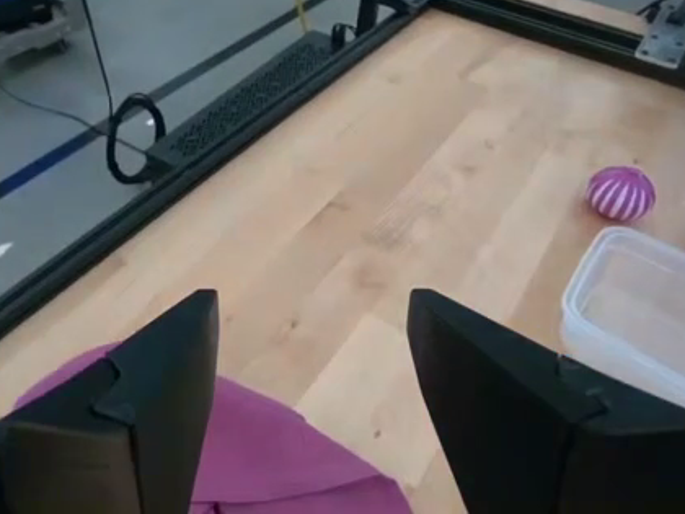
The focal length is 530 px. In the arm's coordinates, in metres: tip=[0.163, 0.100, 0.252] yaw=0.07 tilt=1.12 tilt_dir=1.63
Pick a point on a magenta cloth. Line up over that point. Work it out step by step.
Magenta cloth: pixel (235, 449)
Going straight down, the gripper lands: below the picture
Error right in the picture ≈ -0.027 m
Error up in the picture ≈ 0.065 m
Picture right, in the arm's axes = (cos(yaw), sin(yaw)) = (cos(0.07), sin(0.07)) = (0.998, 0.070)
Picture up, in the arm's axes = (-sin(yaw), cos(yaw)) = (-0.070, 0.998)
Move = error right * picture right + error up * picture up = -0.027 * (0.998, 0.070) + 0.065 * (-0.070, 0.998) = (-0.031, 0.063) m
New position = tip + move = (0.163, 0.100) + (-0.031, 0.063) = (0.132, 0.163) m
Distance to move = sqrt((-0.031)^2 + 0.063^2) = 0.070 m
Already lined up (within 0.02 m)? 0.070 >= 0.02, so no
